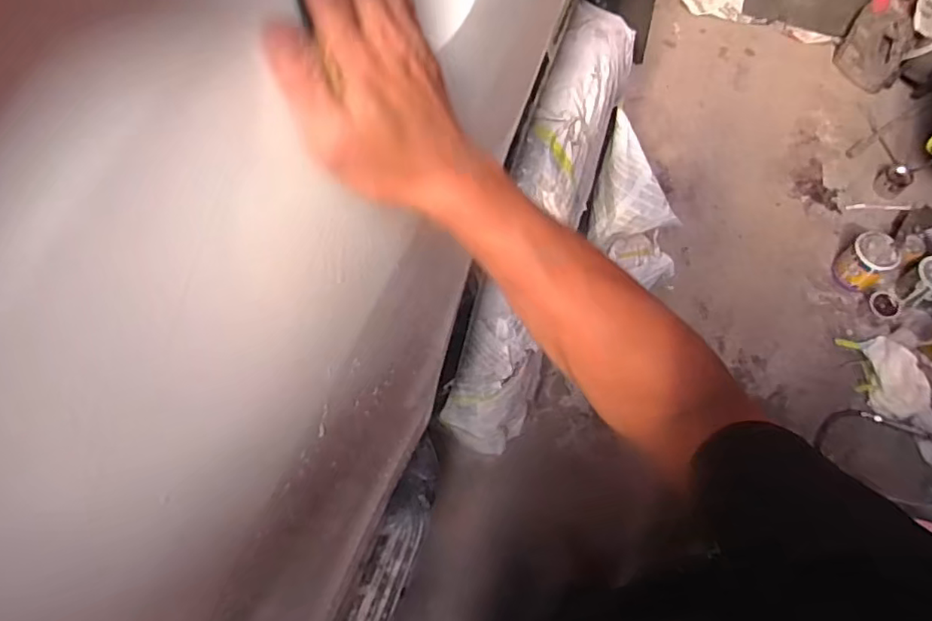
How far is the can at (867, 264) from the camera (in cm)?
161.5
